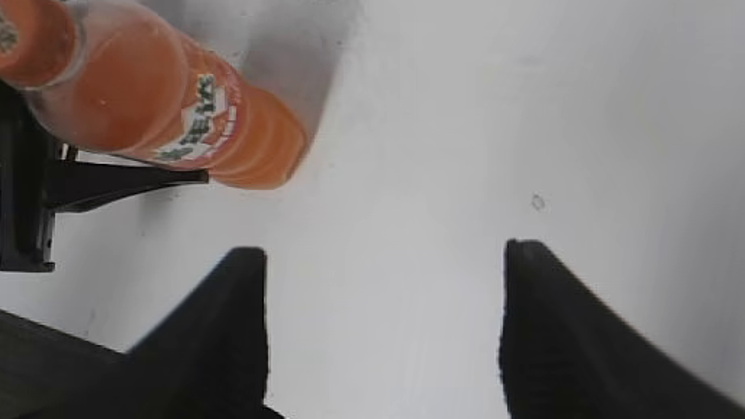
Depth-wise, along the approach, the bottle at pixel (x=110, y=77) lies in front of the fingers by 6 in.
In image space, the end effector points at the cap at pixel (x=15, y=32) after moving up.
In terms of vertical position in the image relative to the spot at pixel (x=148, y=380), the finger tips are further up.
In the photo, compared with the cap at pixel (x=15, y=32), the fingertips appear lower.
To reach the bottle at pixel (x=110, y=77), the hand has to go left.
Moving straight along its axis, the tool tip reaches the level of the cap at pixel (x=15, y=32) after 5 in.
